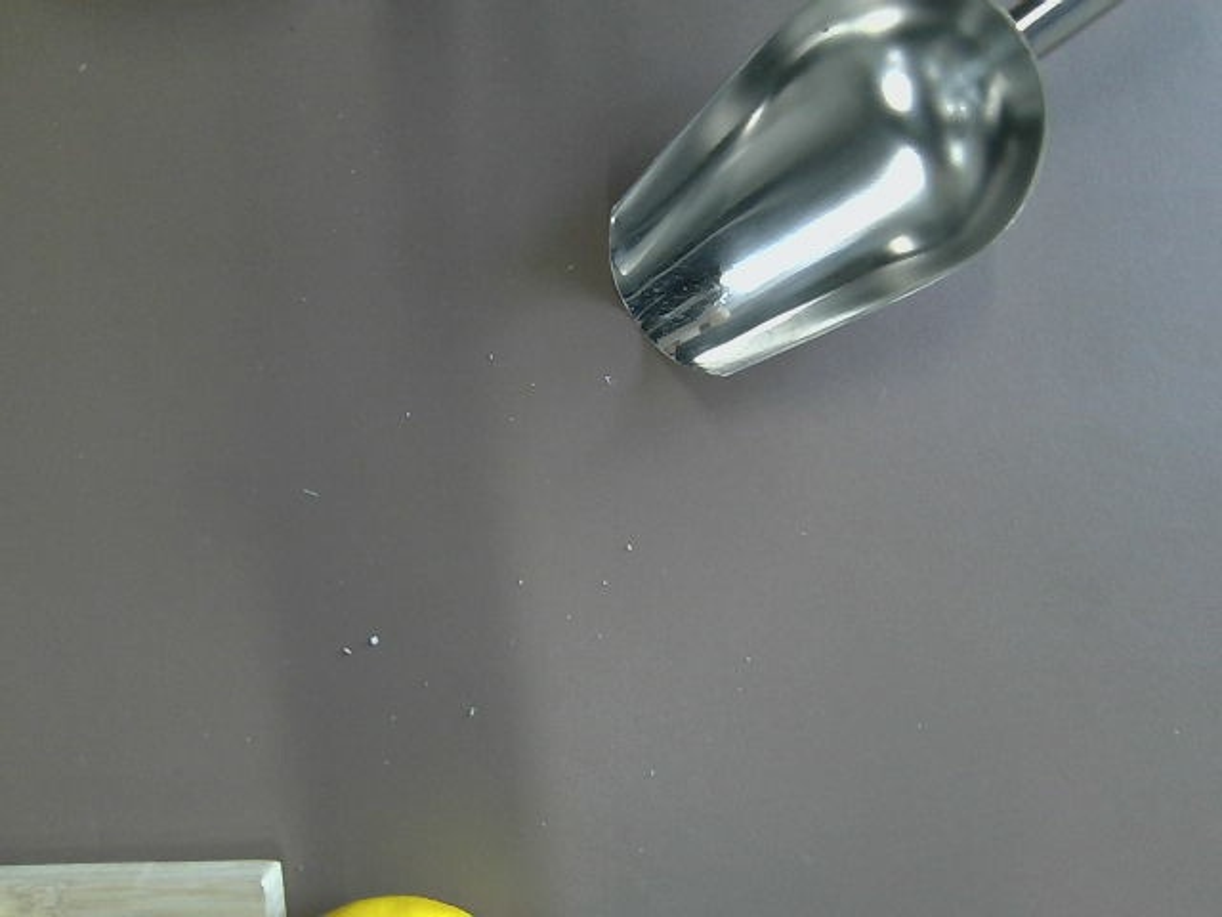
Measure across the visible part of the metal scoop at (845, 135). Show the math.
True size ≈ 9.8 cm
Edges: (758, 50), (970, 257)
Size in the image = √((970 − 758)² + (257 − 50)²) = 296 px
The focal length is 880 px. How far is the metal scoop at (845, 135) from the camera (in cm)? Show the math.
Distance from the camera = focal length × true size / size in the image = 880 × 9.8 / 296 = 29.1 cm
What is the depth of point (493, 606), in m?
0.333
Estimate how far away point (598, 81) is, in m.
0.319
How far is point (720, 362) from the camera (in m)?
0.314
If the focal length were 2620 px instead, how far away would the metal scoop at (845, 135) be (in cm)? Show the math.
Distance from the camera = focal length × true size / size in the image = 2620 × 9.8 / 296 = 86.7 cm
